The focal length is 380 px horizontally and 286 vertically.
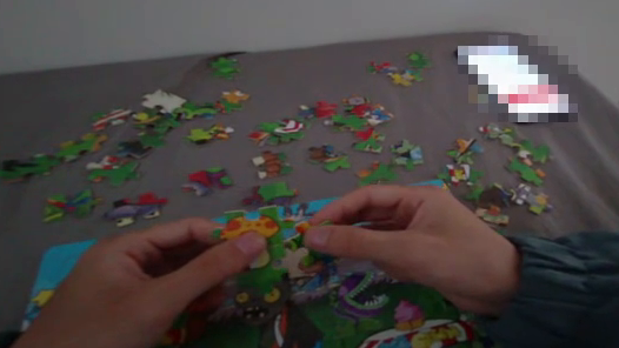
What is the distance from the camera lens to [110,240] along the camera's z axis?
0.696 ft

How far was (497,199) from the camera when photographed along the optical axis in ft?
1.014

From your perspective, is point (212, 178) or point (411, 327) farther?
point (212, 178)

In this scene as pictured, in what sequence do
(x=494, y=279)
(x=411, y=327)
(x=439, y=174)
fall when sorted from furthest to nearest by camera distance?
(x=439, y=174)
(x=411, y=327)
(x=494, y=279)

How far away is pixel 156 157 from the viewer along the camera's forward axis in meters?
0.346

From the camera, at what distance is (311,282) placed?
275 mm

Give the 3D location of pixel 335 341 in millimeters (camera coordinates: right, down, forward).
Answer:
(18, 135, 252)

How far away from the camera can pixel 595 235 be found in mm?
215

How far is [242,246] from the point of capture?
0.685ft

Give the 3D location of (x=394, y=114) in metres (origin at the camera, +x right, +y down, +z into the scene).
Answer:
(0.087, -0.080, 0.370)

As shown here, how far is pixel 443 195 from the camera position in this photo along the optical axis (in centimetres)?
21.6

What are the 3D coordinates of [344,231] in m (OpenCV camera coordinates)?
(0.020, 0.040, 0.207)

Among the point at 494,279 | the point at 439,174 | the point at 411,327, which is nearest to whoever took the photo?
the point at 494,279

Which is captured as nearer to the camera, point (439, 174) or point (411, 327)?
point (411, 327)

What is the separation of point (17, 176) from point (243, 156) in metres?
0.170

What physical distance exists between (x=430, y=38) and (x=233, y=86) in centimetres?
26.0

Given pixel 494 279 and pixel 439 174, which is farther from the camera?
pixel 439 174

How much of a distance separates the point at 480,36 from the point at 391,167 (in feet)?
0.948

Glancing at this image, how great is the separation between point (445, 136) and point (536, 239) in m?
0.178

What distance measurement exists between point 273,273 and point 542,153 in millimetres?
286

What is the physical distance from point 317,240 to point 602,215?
0.256 m

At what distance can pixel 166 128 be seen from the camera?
367 millimetres

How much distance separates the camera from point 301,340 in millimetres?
254
